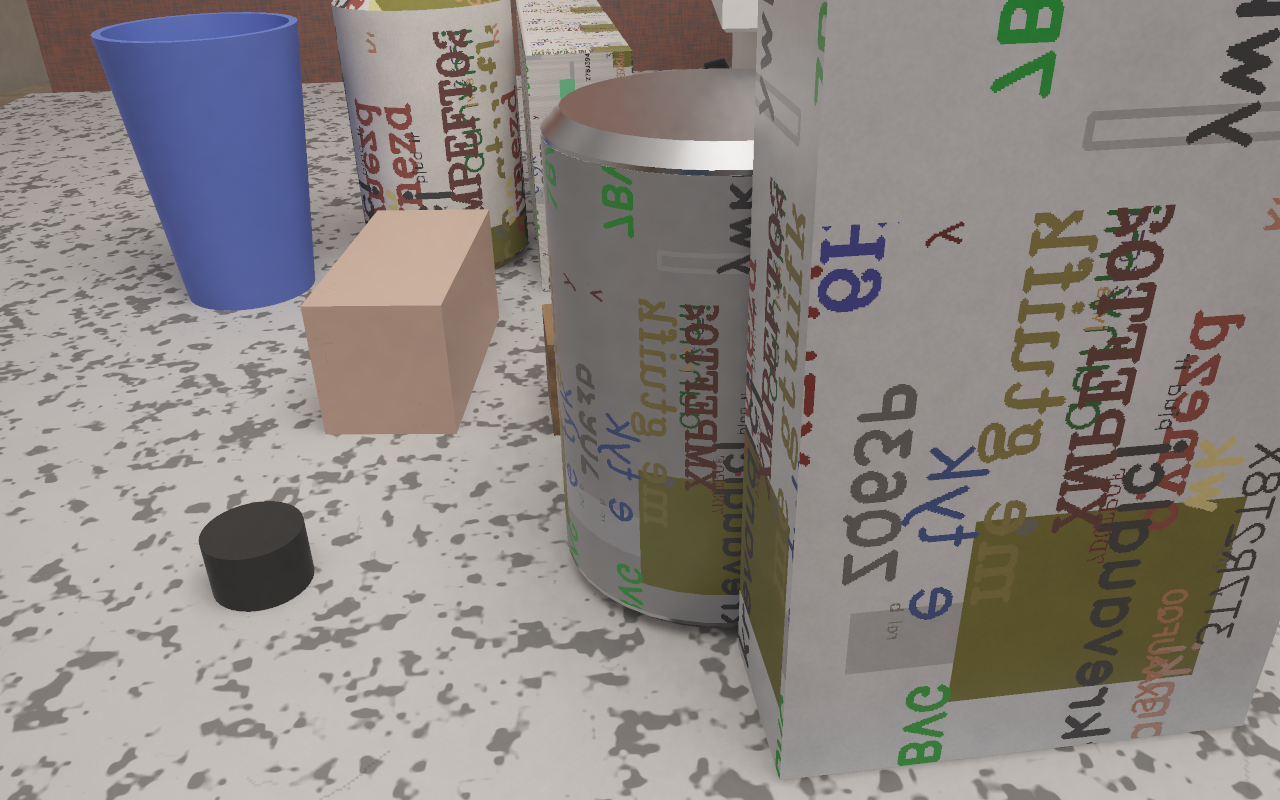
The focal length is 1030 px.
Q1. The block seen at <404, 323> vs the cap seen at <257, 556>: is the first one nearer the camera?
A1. no

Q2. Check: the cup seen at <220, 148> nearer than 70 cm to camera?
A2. yes

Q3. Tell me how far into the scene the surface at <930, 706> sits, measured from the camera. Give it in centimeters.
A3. 19 cm

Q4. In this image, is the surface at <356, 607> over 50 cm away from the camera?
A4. no

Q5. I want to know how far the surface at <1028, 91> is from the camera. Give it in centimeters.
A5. 14 cm

